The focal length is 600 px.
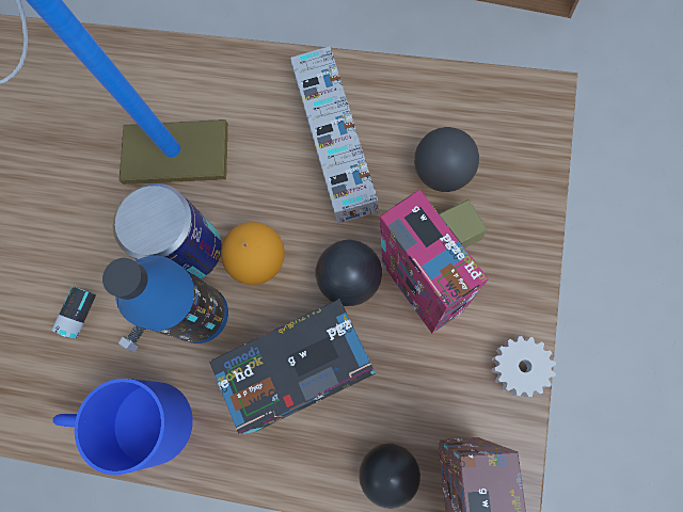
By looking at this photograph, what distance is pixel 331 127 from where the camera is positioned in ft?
2.065

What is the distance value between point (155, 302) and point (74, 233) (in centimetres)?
24.9

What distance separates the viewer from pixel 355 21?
5.484 ft

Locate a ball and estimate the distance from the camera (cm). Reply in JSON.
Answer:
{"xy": [349, 272], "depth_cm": 56.2}

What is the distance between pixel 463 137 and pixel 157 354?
38.6 cm

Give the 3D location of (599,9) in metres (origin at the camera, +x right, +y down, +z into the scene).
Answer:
(0.700, -0.671, 1.620)

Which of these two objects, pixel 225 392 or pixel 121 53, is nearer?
pixel 225 392

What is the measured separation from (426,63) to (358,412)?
0.395m

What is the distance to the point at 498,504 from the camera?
1.279ft

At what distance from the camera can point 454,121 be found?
66.2cm

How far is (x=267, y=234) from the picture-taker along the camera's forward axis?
1.947 ft

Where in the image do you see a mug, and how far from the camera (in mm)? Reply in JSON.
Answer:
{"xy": [130, 426], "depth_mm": 606}

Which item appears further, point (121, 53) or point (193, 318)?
point (121, 53)

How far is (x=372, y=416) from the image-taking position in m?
0.593

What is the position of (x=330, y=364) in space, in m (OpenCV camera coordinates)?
(-0.010, 0.097, 0.533)

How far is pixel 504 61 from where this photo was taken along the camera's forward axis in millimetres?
1605

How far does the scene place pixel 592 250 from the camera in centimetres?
146.2

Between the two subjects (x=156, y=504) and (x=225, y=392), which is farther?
(x=156, y=504)

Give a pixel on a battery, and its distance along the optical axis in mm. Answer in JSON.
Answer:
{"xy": [74, 313], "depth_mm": 618}

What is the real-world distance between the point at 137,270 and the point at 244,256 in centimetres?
14.6
